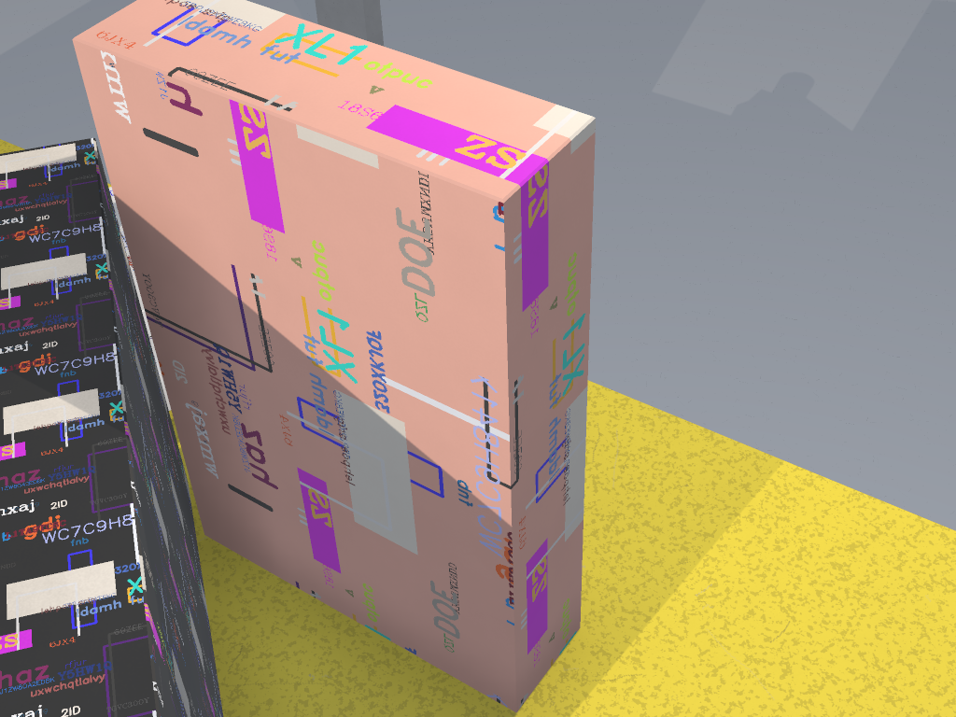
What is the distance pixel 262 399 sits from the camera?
57.7cm

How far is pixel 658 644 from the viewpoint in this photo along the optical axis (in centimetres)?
63.8

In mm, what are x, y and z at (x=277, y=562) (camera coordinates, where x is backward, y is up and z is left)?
(-664, -100, 98)

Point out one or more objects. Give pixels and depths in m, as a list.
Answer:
- box (364,318): 0.498 m

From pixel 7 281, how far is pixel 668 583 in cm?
34.2

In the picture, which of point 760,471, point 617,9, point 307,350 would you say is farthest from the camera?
point 617,9

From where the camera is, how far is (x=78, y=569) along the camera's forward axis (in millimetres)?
403

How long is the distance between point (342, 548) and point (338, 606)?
0.166 ft

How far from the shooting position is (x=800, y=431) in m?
1.848

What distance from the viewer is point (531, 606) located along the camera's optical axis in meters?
0.577

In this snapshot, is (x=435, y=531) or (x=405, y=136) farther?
(x=435, y=531)

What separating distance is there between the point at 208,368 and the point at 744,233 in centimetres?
168.2

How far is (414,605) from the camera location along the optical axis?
0.609 meters

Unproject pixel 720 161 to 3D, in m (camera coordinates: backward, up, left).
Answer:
(-2.313, 0.335, -0.413)

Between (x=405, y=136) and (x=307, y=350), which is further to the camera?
(x=307, y=350)

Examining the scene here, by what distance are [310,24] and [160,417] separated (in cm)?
20.3

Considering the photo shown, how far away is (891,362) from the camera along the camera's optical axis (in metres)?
1.940

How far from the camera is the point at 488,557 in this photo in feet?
1.796
